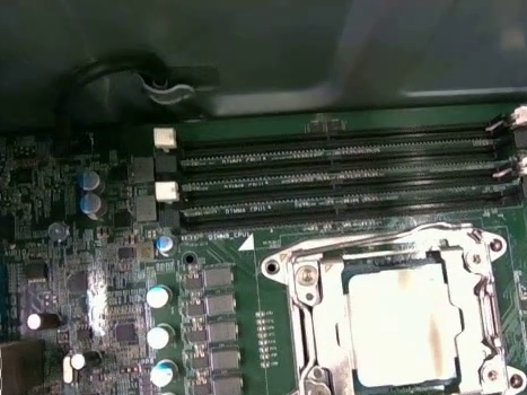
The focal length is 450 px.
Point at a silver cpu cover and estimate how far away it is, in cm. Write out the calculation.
Position in the image: (394, 312)
Endpoints: (293, 341), (498, 315)
Apparent size = sqrt((498 - 293)^2 + (341 - 315)^2) = 207 px
True size: about 8.3 cm
Depth = focal length * true size / apparent size = 450 * 8.3 / 207 = 18.0 cm
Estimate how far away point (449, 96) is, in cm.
18.9
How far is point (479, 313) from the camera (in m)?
0.178
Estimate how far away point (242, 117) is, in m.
0.186
